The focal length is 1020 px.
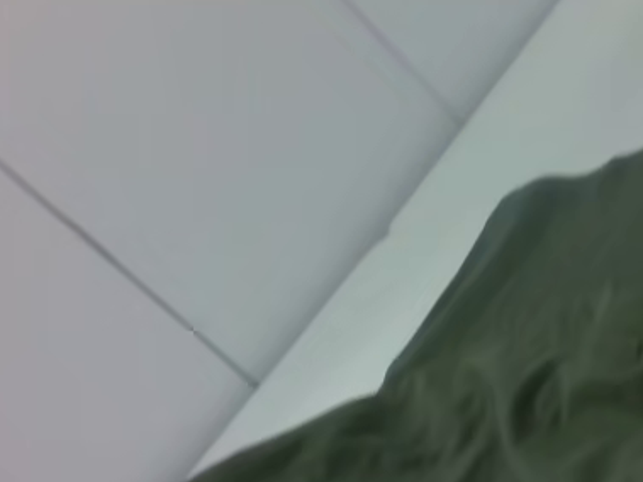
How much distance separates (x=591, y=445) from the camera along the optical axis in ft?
1.38

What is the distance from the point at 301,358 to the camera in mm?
955

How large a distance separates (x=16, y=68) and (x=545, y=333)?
2.099ft

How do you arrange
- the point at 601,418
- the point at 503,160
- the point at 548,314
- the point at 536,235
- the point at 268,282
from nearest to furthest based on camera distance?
the point at 601,418 → the point at 548,314 → the point at 536,235 → the point at 503,160 → the point at 268,282

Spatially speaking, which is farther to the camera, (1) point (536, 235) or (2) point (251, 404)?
(2) point (251, 404)

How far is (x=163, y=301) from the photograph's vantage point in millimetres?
1013

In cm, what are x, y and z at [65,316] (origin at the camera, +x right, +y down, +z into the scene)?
(-23.4, 7.1, 97.7)

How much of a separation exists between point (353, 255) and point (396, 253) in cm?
13.2

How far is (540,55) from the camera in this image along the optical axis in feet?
3.61

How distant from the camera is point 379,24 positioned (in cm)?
115.7

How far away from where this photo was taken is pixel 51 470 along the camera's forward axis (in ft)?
3.11

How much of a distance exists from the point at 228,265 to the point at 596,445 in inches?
26.05

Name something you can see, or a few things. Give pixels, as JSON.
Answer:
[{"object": "shirt", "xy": [631, 457]}]

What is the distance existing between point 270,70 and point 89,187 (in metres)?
0.23

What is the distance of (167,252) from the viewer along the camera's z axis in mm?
1023

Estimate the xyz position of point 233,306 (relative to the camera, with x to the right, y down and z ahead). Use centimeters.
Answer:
(-8.8, 6.6, 103.9)

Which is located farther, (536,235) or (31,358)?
(31,358)

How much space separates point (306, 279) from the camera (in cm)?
107.4
